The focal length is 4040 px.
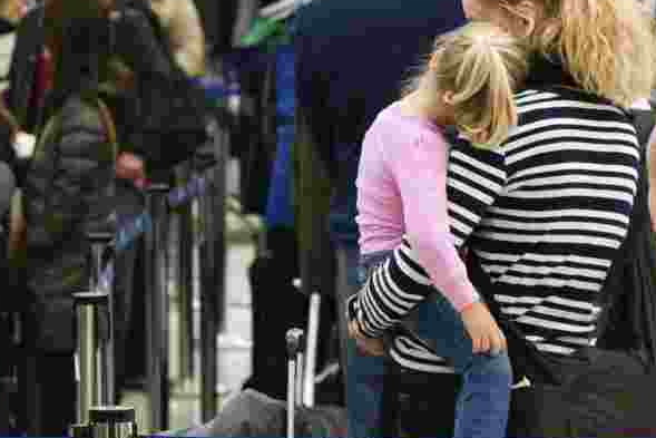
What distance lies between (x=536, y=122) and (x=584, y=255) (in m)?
0.26

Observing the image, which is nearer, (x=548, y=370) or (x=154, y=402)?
(x=548, y=370)

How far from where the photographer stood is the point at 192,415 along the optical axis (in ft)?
53.3

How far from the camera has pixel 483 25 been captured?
7.72 m

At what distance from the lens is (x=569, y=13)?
7691 millimetres

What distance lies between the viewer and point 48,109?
13.8 m

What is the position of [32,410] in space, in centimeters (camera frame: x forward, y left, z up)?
(1402, 102, -66)

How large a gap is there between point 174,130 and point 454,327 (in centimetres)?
879

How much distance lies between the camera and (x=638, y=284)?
7.77 m

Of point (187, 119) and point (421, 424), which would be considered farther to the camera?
point (187, 119)

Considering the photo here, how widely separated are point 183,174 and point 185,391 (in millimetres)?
1344

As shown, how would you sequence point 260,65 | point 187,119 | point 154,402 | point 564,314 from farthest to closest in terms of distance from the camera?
point 260,65, point 187,119, point 154,402, point 564,314

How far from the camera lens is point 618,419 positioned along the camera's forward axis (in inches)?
299

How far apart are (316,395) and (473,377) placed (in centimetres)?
659

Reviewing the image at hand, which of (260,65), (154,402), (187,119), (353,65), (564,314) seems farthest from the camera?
(260,65)

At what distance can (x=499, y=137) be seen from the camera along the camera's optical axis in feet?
24.2

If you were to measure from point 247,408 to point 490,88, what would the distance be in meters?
1.48

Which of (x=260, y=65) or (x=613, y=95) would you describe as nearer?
(x=613, y=95)

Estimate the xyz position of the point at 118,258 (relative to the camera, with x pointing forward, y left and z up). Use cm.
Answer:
(1499, 77, -14)

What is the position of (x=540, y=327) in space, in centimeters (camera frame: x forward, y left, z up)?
(759, -40, -20)

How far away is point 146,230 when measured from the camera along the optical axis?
46.0ft

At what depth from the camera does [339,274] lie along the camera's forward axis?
432 inches

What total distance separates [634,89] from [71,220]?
236 inches
